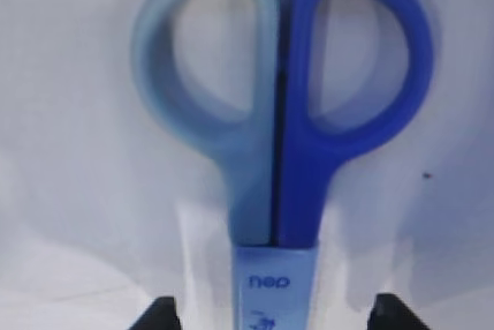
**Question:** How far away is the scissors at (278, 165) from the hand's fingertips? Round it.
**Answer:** approx. 0.03m

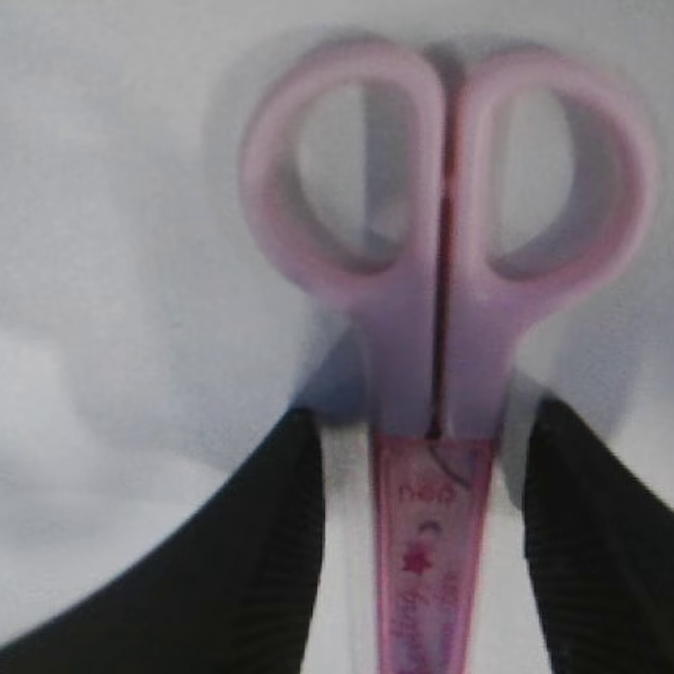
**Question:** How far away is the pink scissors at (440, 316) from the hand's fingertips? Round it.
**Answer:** approx. 0.02m

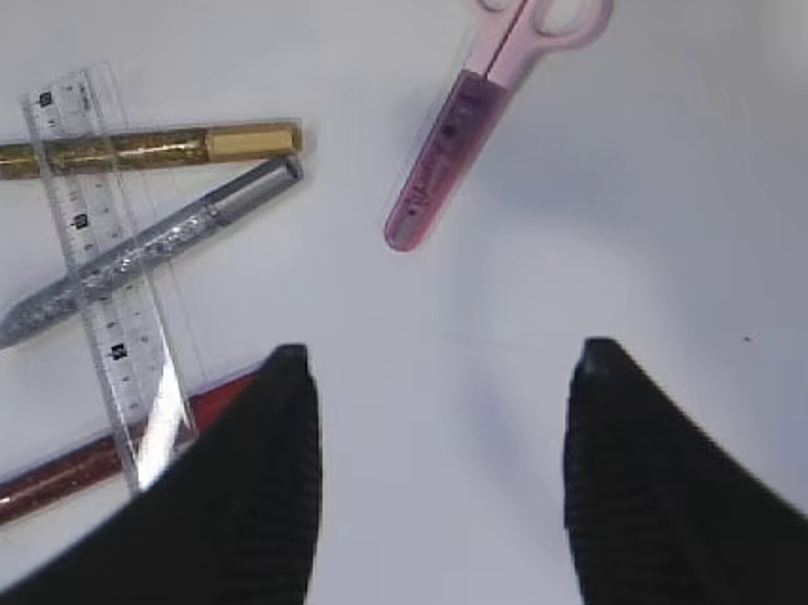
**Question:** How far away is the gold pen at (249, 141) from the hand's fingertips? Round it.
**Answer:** approx. 0.23m

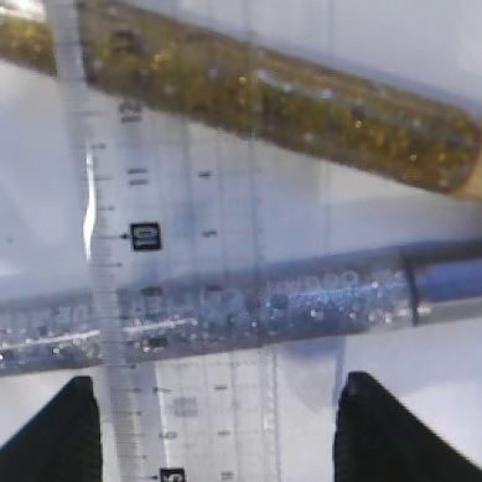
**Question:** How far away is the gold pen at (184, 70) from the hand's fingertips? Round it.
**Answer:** approx. 0.06m

